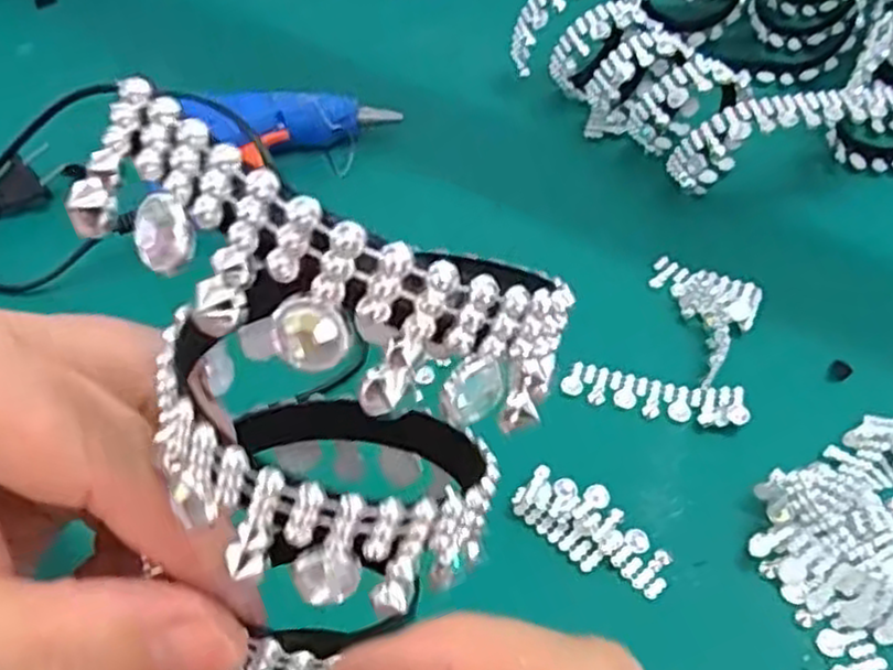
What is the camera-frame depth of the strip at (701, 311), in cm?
37.6
